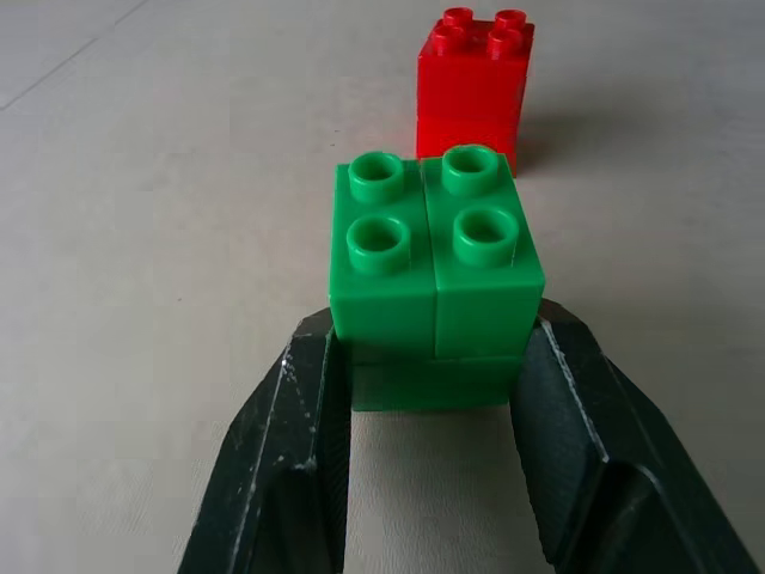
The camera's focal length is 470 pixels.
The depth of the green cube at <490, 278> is 7.0 centimeters.
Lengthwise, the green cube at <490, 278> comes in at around 3.9 centimeters.
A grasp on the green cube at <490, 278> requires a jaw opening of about 1.6 centimeters.
